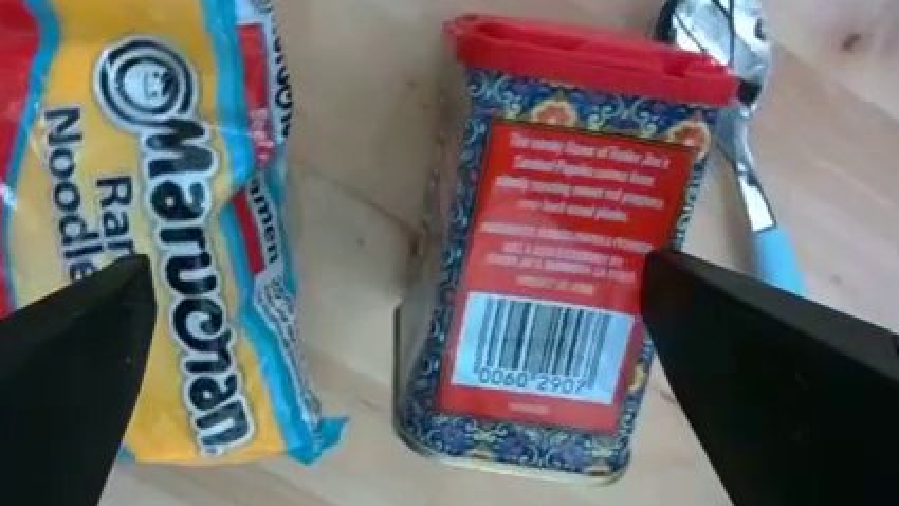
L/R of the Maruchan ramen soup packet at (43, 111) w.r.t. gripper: Left.
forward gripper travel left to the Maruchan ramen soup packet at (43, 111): 4.6 cm.
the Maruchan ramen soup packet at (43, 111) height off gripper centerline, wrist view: 1.7 cm up.
